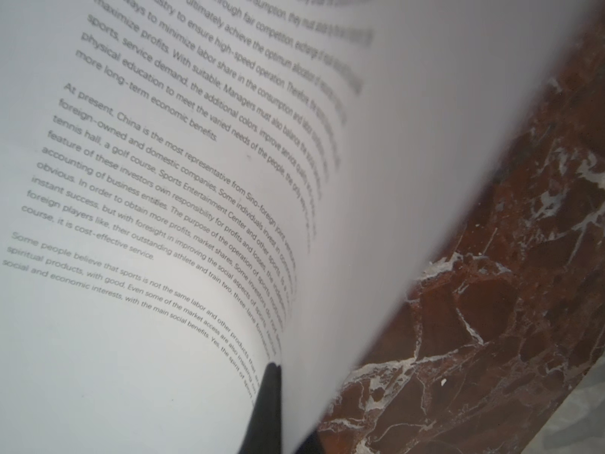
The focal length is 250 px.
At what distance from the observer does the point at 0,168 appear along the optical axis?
9.9 centimetres

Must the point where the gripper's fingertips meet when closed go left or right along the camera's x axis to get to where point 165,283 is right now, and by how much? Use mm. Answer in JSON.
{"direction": "left", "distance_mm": 64}

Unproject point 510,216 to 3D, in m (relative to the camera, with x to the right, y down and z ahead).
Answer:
(0.149, -0.007, 0.202)

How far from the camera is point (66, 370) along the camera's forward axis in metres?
0.13

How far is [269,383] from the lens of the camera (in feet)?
0.26

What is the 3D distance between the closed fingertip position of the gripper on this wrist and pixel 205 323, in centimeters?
6.8

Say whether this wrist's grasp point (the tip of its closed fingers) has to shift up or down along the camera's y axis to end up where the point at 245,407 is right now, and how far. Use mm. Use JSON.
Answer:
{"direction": "down", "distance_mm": 58}

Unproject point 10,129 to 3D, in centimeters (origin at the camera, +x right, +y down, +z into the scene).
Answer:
(-12.5, -3.9, 9.7)

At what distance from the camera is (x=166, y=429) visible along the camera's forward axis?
0.15 m

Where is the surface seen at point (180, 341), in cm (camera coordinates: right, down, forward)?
(-7.1, 6.2, 14.2)

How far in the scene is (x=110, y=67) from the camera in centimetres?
10.4

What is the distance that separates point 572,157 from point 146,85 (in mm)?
277

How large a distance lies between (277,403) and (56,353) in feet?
0.45

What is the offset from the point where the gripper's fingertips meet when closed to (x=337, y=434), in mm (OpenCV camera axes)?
(39, 111, 123)

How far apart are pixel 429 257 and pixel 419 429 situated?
17.3 centimetres

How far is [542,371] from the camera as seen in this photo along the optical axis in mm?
287

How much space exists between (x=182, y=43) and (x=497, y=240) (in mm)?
235

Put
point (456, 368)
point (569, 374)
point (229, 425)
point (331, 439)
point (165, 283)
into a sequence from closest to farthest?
1. point (165, 283)
2. point (229, 425)
3. point (331, 439)
4. point (456, 368)
5. point (569, 374)

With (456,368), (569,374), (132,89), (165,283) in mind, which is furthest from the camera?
(569,374)

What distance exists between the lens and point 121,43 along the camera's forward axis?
10.2cm

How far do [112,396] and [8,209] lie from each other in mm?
109

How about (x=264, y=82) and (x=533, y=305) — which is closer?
(x=264, y=82)

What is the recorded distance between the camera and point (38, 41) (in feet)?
0.30

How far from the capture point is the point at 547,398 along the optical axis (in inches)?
12.17

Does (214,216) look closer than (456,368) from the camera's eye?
Yes

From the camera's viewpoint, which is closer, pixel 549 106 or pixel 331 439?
pixel 549 106

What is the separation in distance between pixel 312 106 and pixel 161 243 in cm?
10.2
